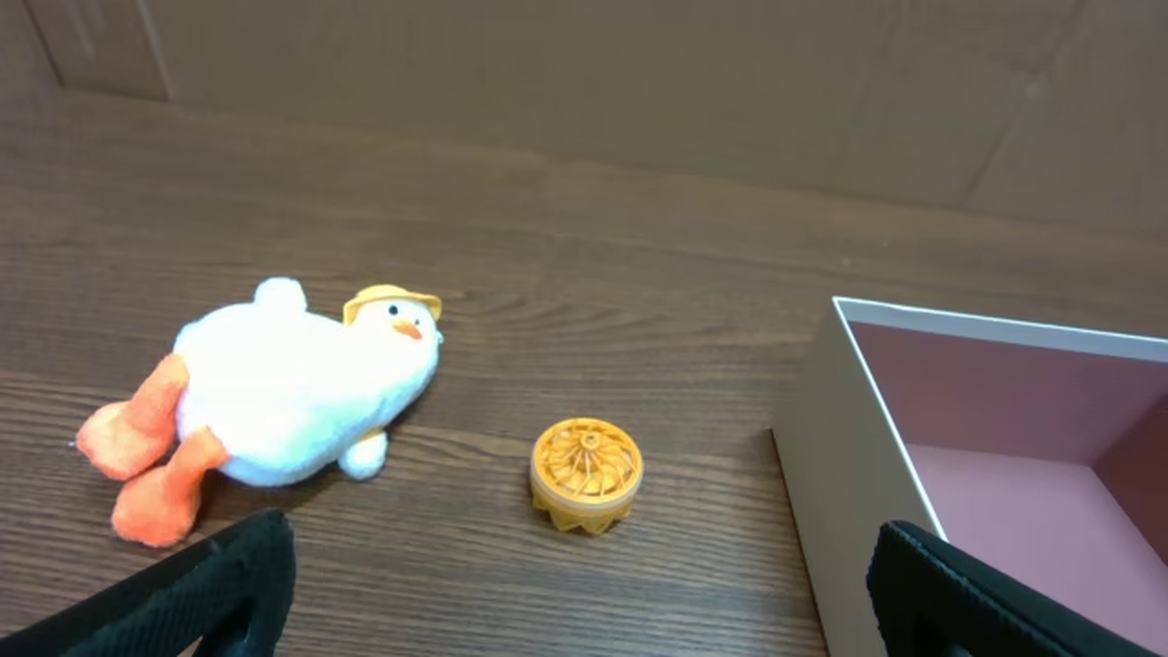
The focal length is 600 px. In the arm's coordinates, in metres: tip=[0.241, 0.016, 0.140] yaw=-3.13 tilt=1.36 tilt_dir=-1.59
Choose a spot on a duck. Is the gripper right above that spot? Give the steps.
Duck: at (281, 384)
Going straight down, the gripper lands: below the picture
Offset right in the picture: about -0.110 m
Offset up in the picture: about 0.118 m
Picture right, in the arm's axes = (cos(yaw), sin(yaw)) = (cos(-3.13), sin(-3.13)) = (-1.000, -0.012)
Picture up, in the arm's axes = (-sin(yaw), cos(yaw)) = (0.012, -1.000)
Move = offset right * picture right + offset up * picture up = -0.110 * (-1.000, -0.012) + 0.118 * (0.012, -1.000) = (0.111, -0.117) m
Goal = tip + move = (0.241, 0.016) + (0.111, -0.117) = (0.352, -0.101) m
Distance to move = sqrt(0.111^2 + (-0.117)^2) = 0.161 m
Lined up (within 0.02 m)? 0.161 >= 0.02, so no
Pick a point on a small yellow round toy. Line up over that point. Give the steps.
Small yellow round toy: at (586, 455)
Going straight down, the gripper lands: below the picture
Offset right in the picture: about 0.018 m
Offset up in the picture: about 0.127 m
Picture right, in the arm's axes = (cos(yaw), sin(yaw)) = (cos(-3.13), sin(-3.13)) = (-1.000, -0.012)
Picture up, in the arm's axes = (-sin(yaw), cos(yaw)) = (0.012, -1.000)
Move = offset right * picture right + offset up * picture up = 0.018 * (-1.000, -0.012) + 0.127 * (0.012, -1.000) = (-0.016, -0.127) m
Goal = tip + move = (0.241, 0.016) + (-0.016, -0.127) = (0.225, -0.111) m
Distance to move = sqrt((-0.016)^2 + (-0.127)^2) = 0.128 m
Lined up to begin with (within 0.02 m)? 0.128 >= 0.02, so no
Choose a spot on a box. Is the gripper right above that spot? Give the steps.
Box: at (971, 426)
Going straight down, the gripper lands: below the picture
Offset right in the picture: about 0.231 m
Offset up in the picture: about 0.166 m
Picture right, in the arm's axes = (cos(yaw), sin(yaw)) = (cos(-3.13), sin(-3.13)) = (-1.000, -0.012)
Picture up, in the arm's axes = (-sin(yaw), cos(yaw)) = (0.012, -1.000)
Move = offset right * picture right + offset up * picture up = 0.231 * (-1.000, -0.012) + 0.166 * (0.012, -1.000) = (-0.229, -0.169) m
Goal = tip + move = (0.241, 0.016) + (-0.229, -0.169) = (0.012, -0.153) m
Distance to move = sqrt((-0.229)^2 + (-0.169)^2) = 0.285 m
Lined up (within 0.02 m)? 0.285 >= 0.02, so no
